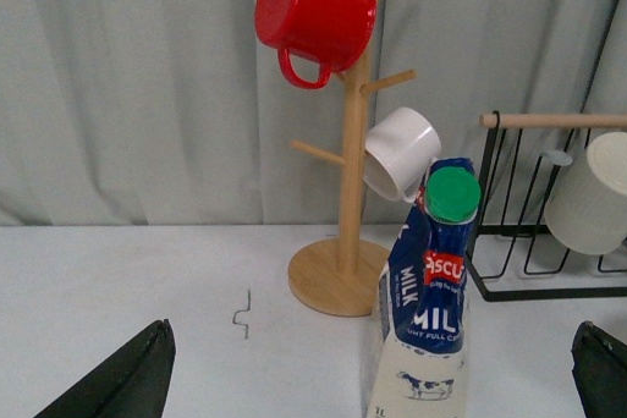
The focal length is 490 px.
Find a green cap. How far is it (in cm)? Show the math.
Pixel: (451, 197)
Edge pixels: (425, 189), (480, 198)
Size in pixels = sqrt((480 - 425)^2 + (198 - 189)^2) = 56 px
True size: about 3.0 cm
Distance = focal length * true size / size in pixels = 490 * 3.0 / 56 = 26.2 cm
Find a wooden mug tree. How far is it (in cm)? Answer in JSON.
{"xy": [333, 273], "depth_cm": 51.6}
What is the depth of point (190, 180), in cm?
56.2
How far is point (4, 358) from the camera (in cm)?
42.5
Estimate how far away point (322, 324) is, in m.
0.47
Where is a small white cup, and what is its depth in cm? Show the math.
Pixel: (402, 144)
Edge pixels: (376, 192), (419, 115)
Size in pixels = sqrt((419 - 376)^2 + (192 - 115)^2) = 88 px
True size: about 8.5 cm
Distance = focal length * true size / size in pixels = 490 * 8.5 / 88 = 47.3 cm
